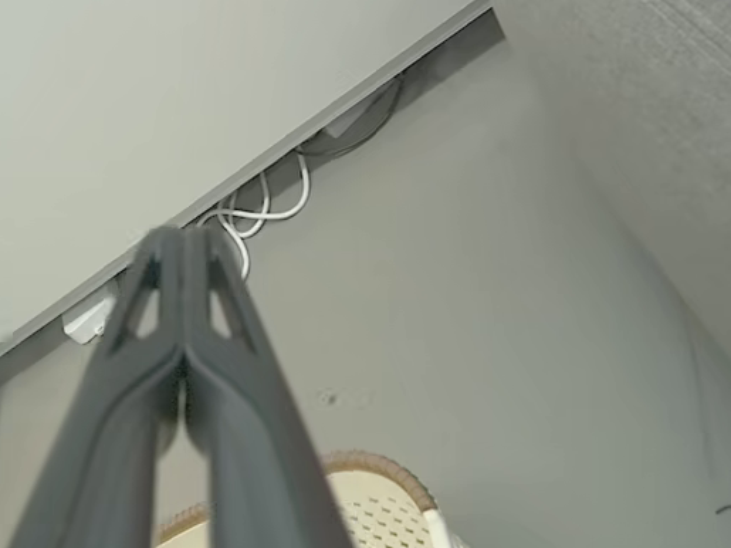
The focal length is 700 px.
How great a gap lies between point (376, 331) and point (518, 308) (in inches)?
5.35

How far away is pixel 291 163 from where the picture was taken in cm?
91.4

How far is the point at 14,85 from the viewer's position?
2.196 ft

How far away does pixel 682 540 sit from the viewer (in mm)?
498

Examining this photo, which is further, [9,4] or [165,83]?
[165,83]

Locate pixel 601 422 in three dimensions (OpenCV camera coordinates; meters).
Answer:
(0.163, 0.104, 0.561)

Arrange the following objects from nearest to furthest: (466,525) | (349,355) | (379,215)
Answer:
(466,525) → (349,355) → (379,215)

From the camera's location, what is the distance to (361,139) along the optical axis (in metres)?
0.867

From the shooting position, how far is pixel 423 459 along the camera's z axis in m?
0.611

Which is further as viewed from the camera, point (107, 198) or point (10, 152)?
point (107, 198)

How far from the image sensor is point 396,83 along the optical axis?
2.878 ft

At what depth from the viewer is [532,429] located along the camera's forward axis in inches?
22.90

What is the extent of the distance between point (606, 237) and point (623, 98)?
0.340 m

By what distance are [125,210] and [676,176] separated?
2.208ft

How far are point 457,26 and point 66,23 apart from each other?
424 millimetres

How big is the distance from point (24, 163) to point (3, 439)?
43.6 cm

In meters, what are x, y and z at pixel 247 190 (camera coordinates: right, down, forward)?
(-0.159, -0.113, 0.935)

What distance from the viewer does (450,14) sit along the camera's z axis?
0.772 meters

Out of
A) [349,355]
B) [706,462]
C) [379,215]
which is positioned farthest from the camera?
[379,215]

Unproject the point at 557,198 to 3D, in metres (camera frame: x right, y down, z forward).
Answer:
(0.169, -0.071, 0.684)

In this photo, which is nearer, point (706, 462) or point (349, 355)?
point (706, 462)

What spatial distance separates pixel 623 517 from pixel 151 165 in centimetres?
57.4

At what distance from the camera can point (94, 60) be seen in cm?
67.8
